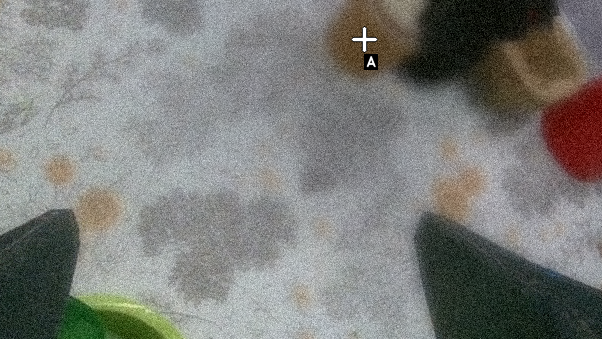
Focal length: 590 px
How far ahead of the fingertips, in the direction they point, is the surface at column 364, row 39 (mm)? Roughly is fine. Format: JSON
{"estimate_mm": 325}

